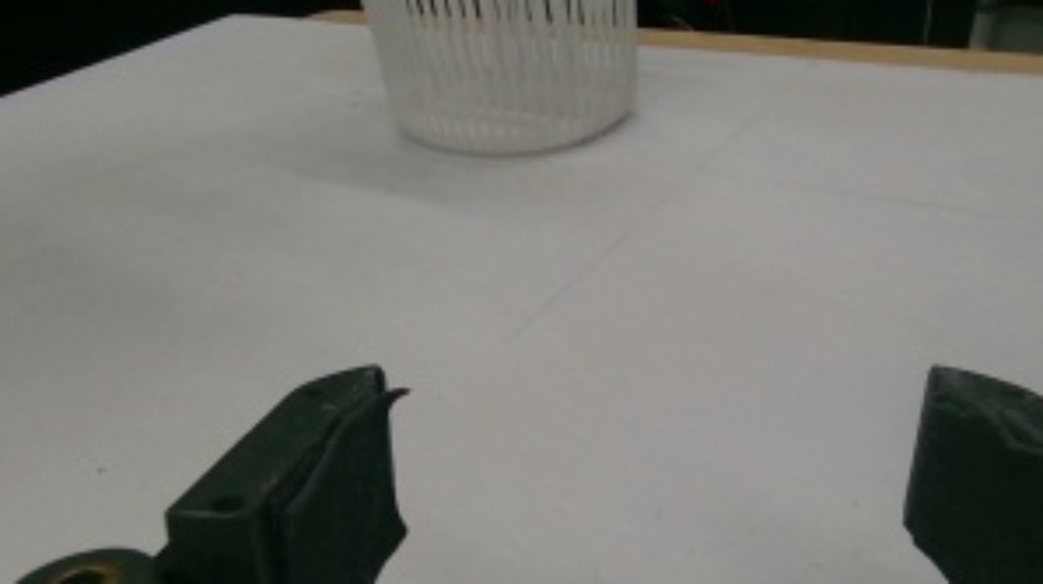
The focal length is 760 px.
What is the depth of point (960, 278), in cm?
23.9
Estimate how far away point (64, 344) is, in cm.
26.3
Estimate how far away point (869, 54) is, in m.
0.451
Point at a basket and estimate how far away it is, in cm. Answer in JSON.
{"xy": [502, 54], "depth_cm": 31.1}
